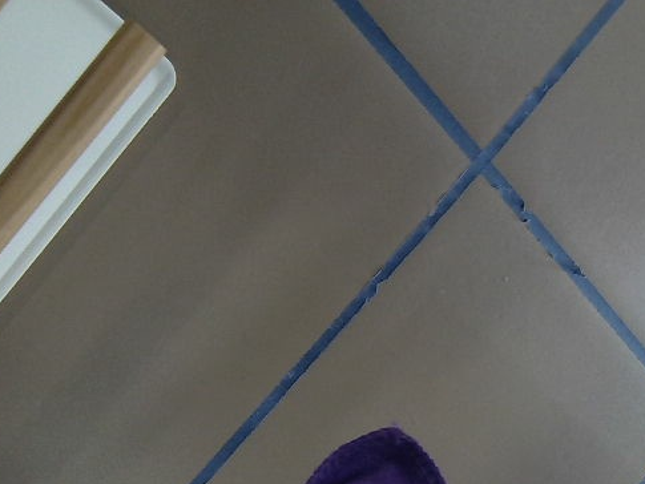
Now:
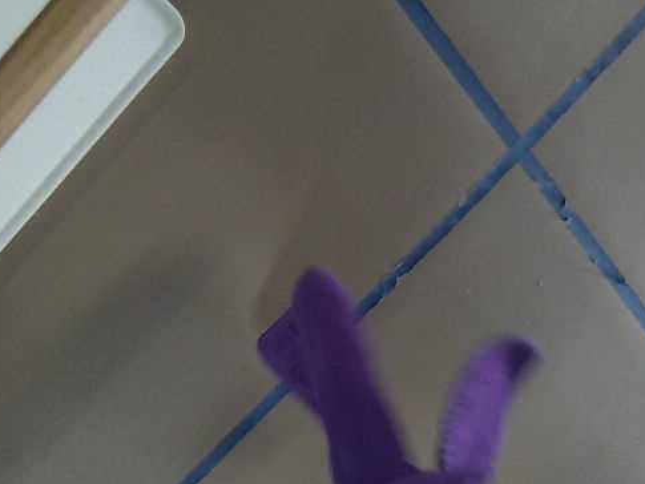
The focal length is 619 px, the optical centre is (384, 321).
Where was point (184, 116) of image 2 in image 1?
[176, 152]
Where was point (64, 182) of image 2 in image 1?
[67, 221]
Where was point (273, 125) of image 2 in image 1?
[258, 155]
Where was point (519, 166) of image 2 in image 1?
[481, 177]
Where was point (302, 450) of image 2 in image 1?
[298, 448]
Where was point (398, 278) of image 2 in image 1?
[378, 284]
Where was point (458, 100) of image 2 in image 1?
[424, 121]
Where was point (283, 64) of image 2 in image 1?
[265, 99]
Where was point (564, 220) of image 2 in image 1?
[524, 221]
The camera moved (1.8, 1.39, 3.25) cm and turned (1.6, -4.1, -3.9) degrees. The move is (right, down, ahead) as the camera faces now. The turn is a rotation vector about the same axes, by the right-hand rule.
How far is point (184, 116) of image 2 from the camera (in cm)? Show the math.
In image 1: (176, 152)
Lens distortion: small
Corrected for the turn = (176, 152) rotated by (-1.6, 4.1, 3.9) degrees = (236, 162)
Disparity in x = 236 − 184 = 52 px
Pixels from centre = 236 − 384 = -148 px
Depth = (focal length × move right − pixels from centre × move ahead) / disparity = (619 × 1.8 − (-148) × 3.25) / 52 = (1114.2 − (-481)) / 52 = 1595.2 / 52 = 30.7 cm
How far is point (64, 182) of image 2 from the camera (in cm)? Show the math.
In image 1: (67, 221)
Lens distortion: small
Corrected for the turn = (67, 221) rotated by (-1.6, 4.1, 3.9) degrees = (129, 223)
Disparity in x = 129 − 64 = 65 px
Pixels from centre = 129 − 384 = -255 px
Depth = (focal length × move right − pixels from centre × move ahead) / disparity = (619 × 1.8 − (-255) × 3.25) / 65 = (1114.2 − (-828.75)) / 65 = 1942.95 / 65 = 29.9 cm
